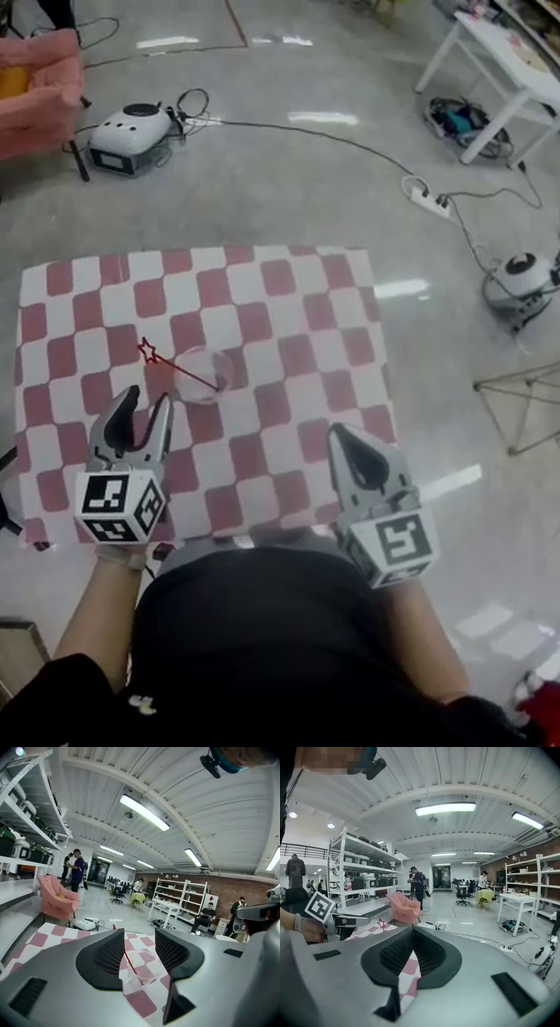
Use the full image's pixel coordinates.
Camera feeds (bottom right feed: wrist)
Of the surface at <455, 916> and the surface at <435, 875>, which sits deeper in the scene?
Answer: surface at <435, 875>
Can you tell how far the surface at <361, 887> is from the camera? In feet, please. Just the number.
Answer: 4.2
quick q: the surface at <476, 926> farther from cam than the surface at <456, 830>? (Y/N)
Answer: N
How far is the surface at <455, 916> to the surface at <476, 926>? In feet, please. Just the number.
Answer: 2.4
